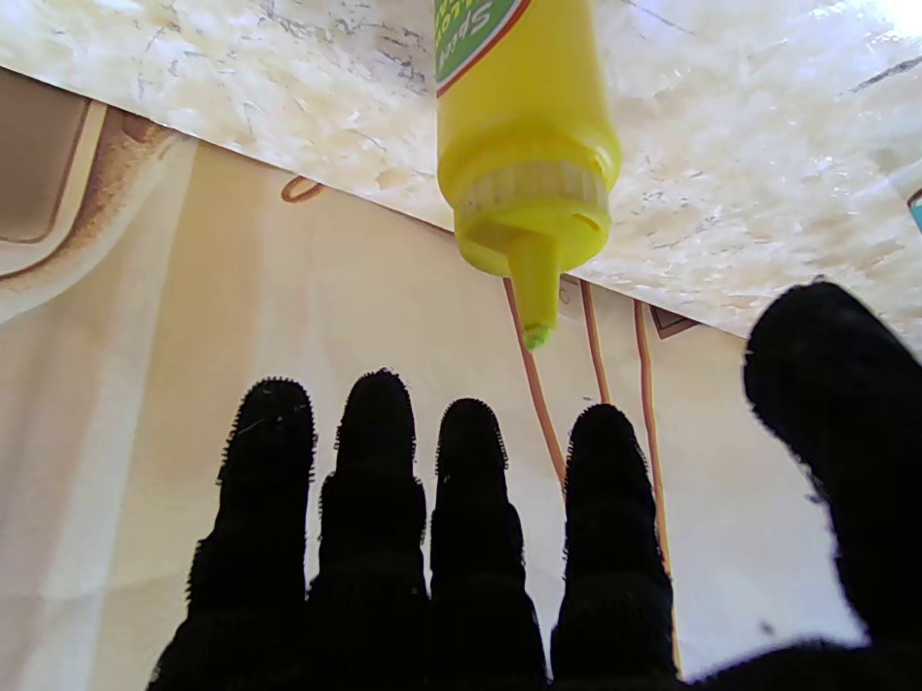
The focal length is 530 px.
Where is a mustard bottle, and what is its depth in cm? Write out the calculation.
Pixel: (527, 137)
Edge pixels: (438, 171), (619, 166)
Span in pixels = sqrt((619 - 438)^2 + (171 - 166)^2) = 181 px
Actual span ≈ 4.3 cm
Distance = focal length * actual span / span in pixels = 530 * 4.3 / 181 = 12.6 cm
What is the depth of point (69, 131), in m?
0.234
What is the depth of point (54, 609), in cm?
16.4
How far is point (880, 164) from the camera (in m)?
0.320
